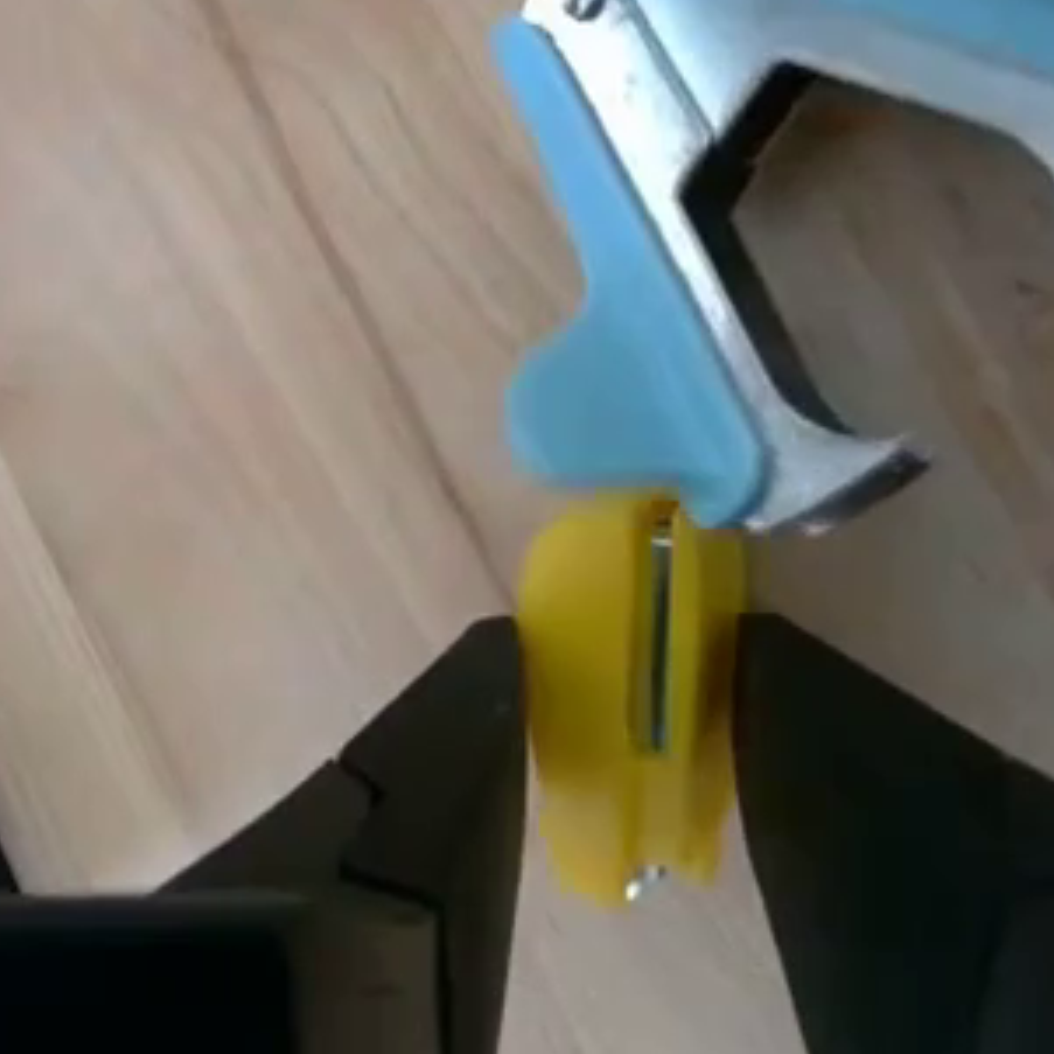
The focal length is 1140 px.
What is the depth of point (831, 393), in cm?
8.4
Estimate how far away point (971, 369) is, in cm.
8.1
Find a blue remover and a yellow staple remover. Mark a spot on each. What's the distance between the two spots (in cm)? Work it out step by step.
Blue remover: at (642, 334), depth ≈ 8.2 cm
Yellow staple remover: at (625, 709), depth ≈ 8.6 cm
Gap in the image plane ≈ 2.8 cm
Depth gap = 8.6 - 8.2 = 0.4 cm
Total distance = sqrt(gap in the image plane^2 + depth gap^2) = sqrt(2.8^2 + 0.4^2) = 2.8 cm
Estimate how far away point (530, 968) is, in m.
0.105
